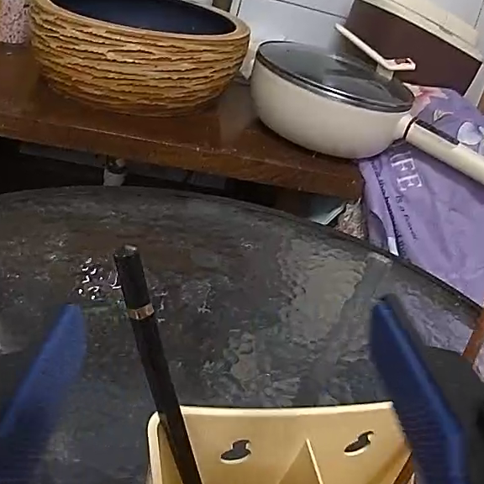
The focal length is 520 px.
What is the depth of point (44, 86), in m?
0.827
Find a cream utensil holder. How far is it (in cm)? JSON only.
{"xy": [297, 481], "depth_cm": 20.3}
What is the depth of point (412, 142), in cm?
81.0
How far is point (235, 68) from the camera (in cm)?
85.5
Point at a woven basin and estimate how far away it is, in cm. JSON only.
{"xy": [119, 49], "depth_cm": 71.3}
